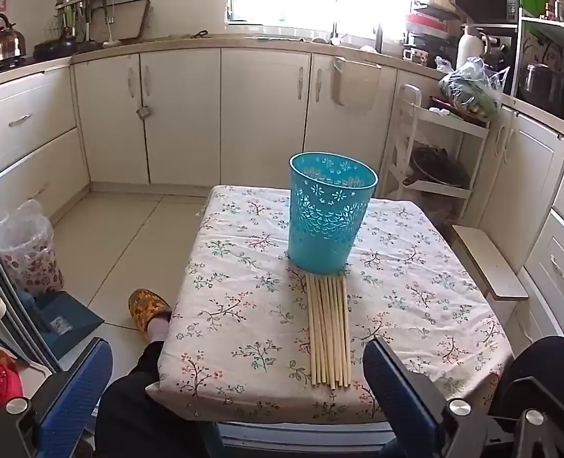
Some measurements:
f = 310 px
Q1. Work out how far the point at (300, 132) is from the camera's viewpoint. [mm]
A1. Close to 1317 millimetres.

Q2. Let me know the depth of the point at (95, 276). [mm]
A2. The depth is 990 millimetres.

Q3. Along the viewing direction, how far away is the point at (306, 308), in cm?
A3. 41.8 centimetres.

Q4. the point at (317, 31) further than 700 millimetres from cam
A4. Yes.

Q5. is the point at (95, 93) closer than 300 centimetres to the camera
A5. Yes.

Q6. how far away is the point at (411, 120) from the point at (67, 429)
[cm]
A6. They're about 122.7 centimetres apart.

